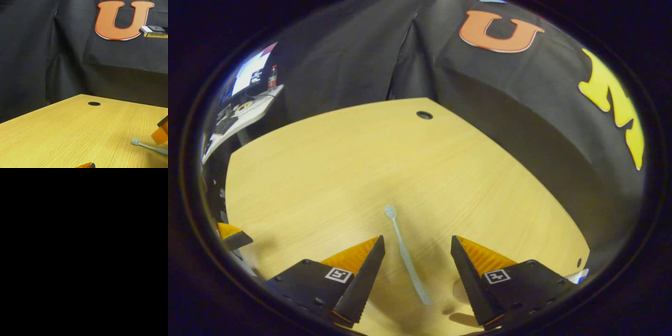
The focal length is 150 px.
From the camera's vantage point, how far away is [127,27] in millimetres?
671

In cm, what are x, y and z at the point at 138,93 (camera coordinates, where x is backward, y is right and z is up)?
(-64.6, 24.5, -4.6)

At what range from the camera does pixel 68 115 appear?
1.452 feet

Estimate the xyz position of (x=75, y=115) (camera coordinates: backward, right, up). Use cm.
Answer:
(-44.9, -2.8, -10.7)

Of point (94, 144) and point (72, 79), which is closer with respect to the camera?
point (94, 144)

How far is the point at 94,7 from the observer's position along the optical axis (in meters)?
0.75

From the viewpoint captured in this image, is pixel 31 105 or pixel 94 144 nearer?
pixel 94 144

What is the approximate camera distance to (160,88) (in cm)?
59.6

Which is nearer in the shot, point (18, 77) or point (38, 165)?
point (38, 165)

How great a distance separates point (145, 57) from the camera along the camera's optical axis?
62.3 centimetres

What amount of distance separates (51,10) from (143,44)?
0.55m

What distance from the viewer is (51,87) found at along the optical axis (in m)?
0.82

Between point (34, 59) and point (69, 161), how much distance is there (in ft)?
2.06

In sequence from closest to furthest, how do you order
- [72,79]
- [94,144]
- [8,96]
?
1. [94,144]
2. [8,96]
3. [72,79]

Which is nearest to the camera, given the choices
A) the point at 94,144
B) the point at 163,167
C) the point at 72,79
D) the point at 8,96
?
the point at 163,167

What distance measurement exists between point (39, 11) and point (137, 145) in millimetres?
808

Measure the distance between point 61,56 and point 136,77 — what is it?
412 mm

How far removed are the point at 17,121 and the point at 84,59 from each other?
19.12 inches

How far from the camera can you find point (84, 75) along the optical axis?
0.75 meters

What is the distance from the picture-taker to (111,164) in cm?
21.2

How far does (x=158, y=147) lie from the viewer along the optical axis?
26.1 cm

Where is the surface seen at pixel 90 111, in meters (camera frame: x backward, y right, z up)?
(-0.491, 0.020, -0.105)

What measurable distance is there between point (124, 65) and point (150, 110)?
26.1 cm
